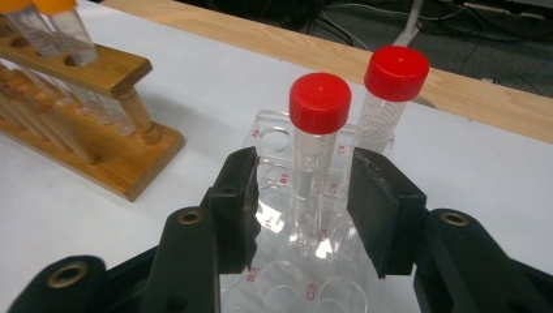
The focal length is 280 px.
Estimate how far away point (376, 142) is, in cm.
10.9
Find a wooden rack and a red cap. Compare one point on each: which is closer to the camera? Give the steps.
Wooden rack: pixel (131, 158), depth ≈ 22.6 cm
Red cap: pixel (320, 91), depth ≈ 9.3 cm
Compare the depths: 9.3 < 22.6
Answer: red cap
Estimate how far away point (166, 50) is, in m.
0.354
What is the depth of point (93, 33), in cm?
39.1
